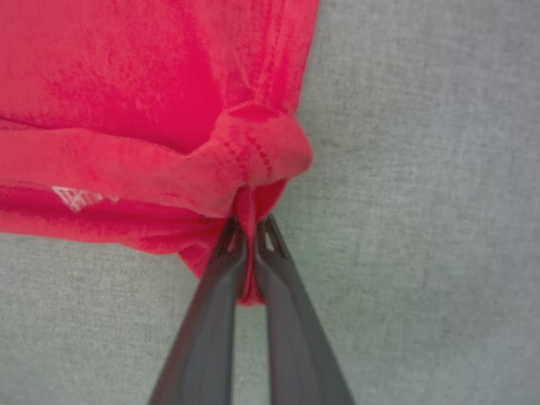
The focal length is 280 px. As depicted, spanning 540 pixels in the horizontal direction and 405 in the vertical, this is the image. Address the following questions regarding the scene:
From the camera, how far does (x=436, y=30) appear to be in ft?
0.346

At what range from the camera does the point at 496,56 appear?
109 millimetres

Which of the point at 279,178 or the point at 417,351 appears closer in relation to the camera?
the point at 279,178

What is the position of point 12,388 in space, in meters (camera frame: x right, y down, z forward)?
(-0.128, 0.093, 0.120)

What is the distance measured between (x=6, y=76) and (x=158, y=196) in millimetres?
72

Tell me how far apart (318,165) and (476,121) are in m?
0.065

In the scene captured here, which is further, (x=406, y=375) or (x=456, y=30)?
(x=406, y=375)

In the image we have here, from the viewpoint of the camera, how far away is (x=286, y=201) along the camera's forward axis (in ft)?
0.356

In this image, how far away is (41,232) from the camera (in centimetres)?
9.9

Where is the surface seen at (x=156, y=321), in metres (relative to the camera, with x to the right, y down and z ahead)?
(-0.049, 0.051, 0.115)

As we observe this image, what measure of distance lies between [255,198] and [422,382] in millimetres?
121

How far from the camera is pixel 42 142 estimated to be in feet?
0.301

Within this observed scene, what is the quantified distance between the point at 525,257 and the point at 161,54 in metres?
0.170

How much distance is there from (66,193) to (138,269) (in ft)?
0.132

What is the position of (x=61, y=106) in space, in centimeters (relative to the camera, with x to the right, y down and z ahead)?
(-7.7, -3.6, 9.3)

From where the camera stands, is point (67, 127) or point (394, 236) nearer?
point (67, 127)

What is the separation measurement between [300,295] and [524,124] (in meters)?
0.119

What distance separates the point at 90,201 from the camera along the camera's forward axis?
0.099m

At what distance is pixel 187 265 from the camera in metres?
0.106

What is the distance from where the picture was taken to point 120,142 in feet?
0.306

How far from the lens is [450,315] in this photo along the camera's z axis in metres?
0.125
